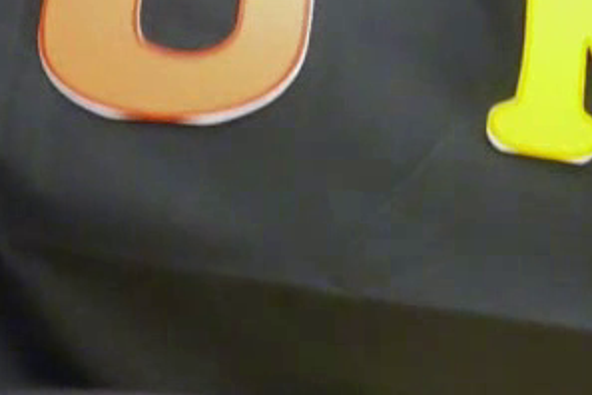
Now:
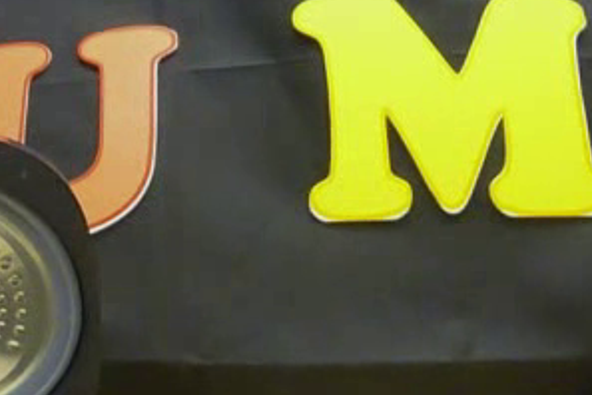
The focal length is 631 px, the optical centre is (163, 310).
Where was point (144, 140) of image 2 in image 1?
[296, 18]
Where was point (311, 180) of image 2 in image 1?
[493, 99]
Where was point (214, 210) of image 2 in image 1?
[374, 112]
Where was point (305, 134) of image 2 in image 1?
[492, 47]
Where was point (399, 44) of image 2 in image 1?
out of view
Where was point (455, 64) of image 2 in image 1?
out of view
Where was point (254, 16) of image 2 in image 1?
out of view
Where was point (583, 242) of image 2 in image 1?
out of view
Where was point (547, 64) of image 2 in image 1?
out of view
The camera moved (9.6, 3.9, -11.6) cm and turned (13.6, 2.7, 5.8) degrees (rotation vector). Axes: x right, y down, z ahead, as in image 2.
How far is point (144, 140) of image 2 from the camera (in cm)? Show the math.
In image 1: (296, 18)
Lens distortion: too large to triangulate
Depth by eye ≈ 70.6 cm
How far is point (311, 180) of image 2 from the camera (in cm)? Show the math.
In image 1: (493, 99)
Lens distortion: too large to triangulate
Depth by eye ≈ 65.0 cm
